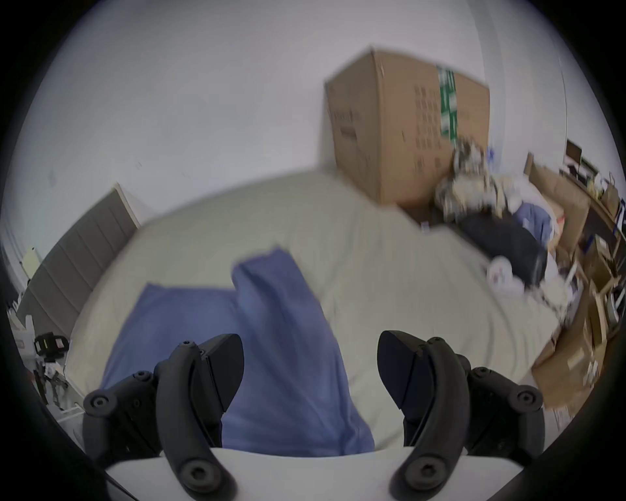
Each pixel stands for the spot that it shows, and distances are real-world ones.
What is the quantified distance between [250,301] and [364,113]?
63.7cm

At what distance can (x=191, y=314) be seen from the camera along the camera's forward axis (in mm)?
301

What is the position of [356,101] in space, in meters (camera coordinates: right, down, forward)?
(0.152, -0.522, 0.497)

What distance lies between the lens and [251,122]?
0.821 metres

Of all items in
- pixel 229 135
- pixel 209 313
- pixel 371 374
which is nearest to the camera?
pixel 371 374

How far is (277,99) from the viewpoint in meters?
0.763

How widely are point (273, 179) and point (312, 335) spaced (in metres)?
0.905

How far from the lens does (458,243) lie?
16.09 inches

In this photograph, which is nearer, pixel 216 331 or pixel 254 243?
pixel 216 331

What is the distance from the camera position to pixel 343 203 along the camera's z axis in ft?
2.100

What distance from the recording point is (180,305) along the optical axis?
12.89 inches

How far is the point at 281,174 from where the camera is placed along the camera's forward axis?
1038 mm

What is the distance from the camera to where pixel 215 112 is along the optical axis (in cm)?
73.4

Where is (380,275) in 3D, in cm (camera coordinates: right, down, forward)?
(14.5, 5.2, 38.2)

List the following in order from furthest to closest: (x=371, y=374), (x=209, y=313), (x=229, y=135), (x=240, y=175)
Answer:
(x=240, y=175)
(x=229, y=135)
(x=209, y=313)
(x=371, y=374)

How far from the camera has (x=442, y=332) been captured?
25.9 cm

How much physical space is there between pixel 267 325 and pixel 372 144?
1.921ft

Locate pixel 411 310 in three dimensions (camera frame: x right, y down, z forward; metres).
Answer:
(0.186, 0.112, 0.307)

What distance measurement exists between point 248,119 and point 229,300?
95.2 centimetres

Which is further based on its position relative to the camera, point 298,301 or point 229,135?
point 229,135

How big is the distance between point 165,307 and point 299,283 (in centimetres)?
32.5

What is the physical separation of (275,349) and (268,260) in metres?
0.210

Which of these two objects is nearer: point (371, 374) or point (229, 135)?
point (371, 374)
